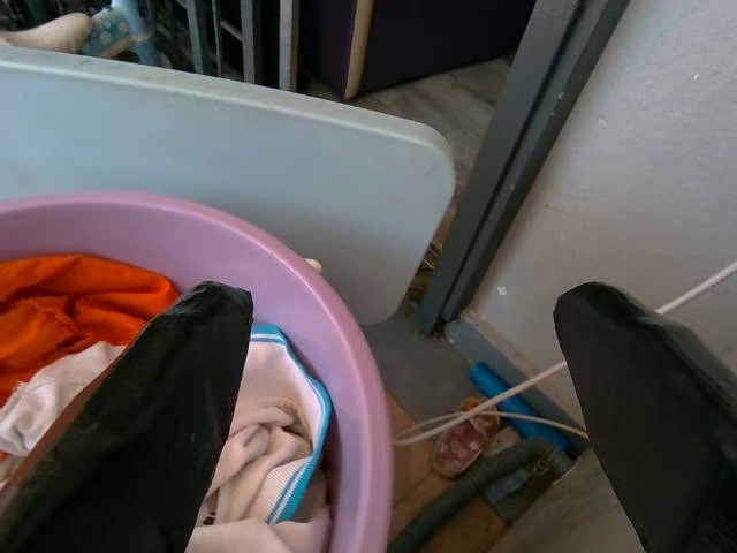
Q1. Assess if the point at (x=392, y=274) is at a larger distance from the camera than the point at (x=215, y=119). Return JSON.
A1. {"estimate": true}

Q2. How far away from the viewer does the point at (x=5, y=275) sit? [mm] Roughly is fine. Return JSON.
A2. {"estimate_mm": 283}

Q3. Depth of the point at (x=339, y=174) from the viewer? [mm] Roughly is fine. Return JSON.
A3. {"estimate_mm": 322}

